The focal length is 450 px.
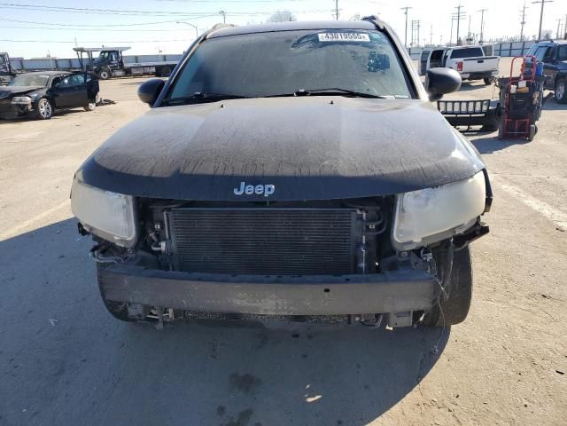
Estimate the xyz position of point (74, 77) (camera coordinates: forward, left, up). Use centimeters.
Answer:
(1669, 770, 499)

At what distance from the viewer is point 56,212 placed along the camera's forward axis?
5.62m

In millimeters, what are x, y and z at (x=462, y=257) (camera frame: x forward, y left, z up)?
(2545, -1005, -252)

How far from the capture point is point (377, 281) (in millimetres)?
2025

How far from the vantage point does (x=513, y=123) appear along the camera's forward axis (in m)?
9.15

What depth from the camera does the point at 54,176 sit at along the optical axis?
763 cm

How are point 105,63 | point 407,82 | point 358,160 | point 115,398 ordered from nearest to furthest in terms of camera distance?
point 358,160 → point 115,398 → point 407,82 → point 105,63

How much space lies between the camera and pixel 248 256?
90.1 inches

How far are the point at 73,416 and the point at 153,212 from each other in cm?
113

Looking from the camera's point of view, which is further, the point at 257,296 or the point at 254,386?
the point at 254,386

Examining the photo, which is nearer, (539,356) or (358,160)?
(358,160)

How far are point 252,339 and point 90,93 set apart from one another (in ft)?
56.2

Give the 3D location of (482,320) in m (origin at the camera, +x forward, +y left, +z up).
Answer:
(3.03, -1.33, -0.72)

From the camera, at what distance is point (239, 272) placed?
2.32 m

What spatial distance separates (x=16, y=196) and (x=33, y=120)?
10.7m

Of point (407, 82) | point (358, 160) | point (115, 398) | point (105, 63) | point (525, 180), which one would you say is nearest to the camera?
point (358, 160)

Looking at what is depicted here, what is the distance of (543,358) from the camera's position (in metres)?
2.62

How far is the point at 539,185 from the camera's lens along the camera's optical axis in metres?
6.02

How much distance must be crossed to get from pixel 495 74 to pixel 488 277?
21.3 m

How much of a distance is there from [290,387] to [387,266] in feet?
2.93

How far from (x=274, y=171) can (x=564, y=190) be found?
204 inches

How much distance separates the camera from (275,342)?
9.48ft

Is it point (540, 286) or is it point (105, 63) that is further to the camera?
point (105, 63)
